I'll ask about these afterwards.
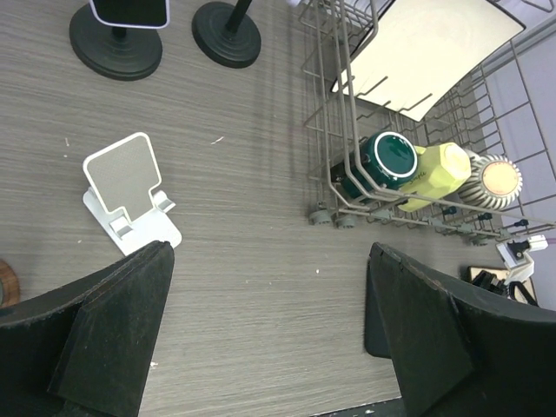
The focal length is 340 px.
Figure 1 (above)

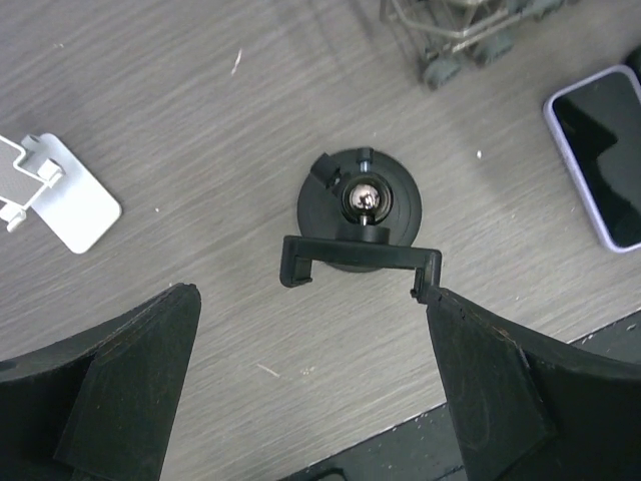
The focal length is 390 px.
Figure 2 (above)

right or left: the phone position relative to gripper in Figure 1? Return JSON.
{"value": "left"}

